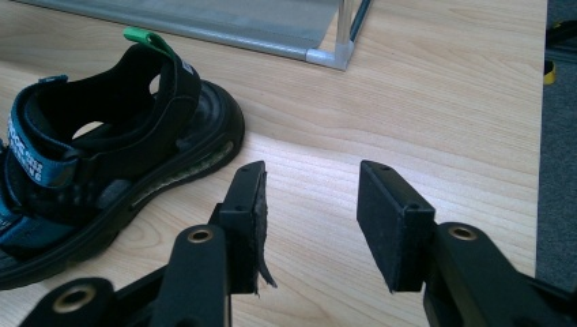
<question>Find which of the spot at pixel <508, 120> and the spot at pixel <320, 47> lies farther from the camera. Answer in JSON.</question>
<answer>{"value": "spot at pixel <320, 47>"}</answer>
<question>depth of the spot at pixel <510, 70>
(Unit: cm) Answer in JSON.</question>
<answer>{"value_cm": 23.9}</answer>
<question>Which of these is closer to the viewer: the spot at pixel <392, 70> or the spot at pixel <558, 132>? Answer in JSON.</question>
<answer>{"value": "spot at pixel <392, 70>"}</answer>
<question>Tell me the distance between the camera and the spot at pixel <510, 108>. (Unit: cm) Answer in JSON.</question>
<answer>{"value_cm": 22.2}</answer>
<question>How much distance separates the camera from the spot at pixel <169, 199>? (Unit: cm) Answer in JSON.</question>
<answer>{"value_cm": 21.0}</answer>
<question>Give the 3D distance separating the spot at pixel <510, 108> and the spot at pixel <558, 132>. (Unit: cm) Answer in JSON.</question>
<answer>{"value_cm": 98.2}</answer>
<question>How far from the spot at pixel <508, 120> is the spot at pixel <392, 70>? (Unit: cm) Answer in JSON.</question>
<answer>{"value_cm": 9.4}</answer>
